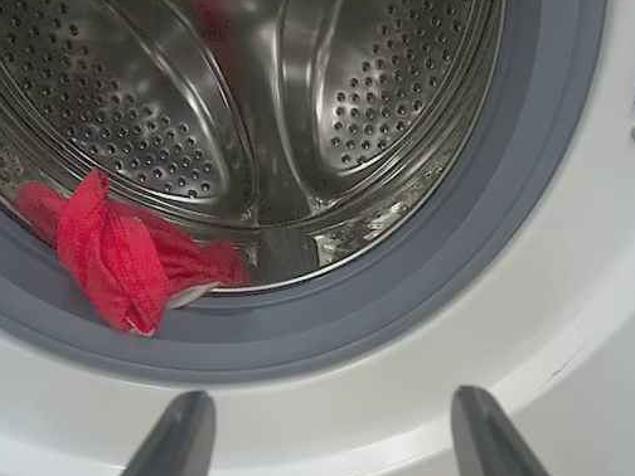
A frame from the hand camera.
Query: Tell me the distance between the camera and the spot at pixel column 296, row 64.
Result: ~63.0 cm
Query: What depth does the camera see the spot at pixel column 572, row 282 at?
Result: ~33.0 cm
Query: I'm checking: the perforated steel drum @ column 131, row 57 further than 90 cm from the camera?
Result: no
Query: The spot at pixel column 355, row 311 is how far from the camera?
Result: ~33.3 cm
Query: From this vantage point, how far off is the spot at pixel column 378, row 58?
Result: ~61.9 cm
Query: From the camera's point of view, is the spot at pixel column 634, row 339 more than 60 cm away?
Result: no
